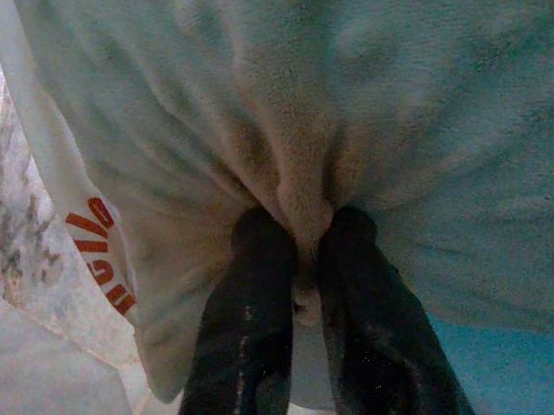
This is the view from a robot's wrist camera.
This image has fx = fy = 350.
[request] In three-dimensional space, how far apart are pixel (435, 66) and pixel (140, 169)?
[reply] 77 millimeters
[request] Find the distance between pixel (435, 66) and the camera.
[reply] 62 millimeters
[request] what depth is pixel (196, 177) at
[reply] 92 millimeters
[request] Find the distance between pixel (228, 67) and the camera.
[reply] 64 millimeters
[request] hey which is further back, pixel (301, 247) or pixel (355, 21)
[reply] pixel (301, 247)
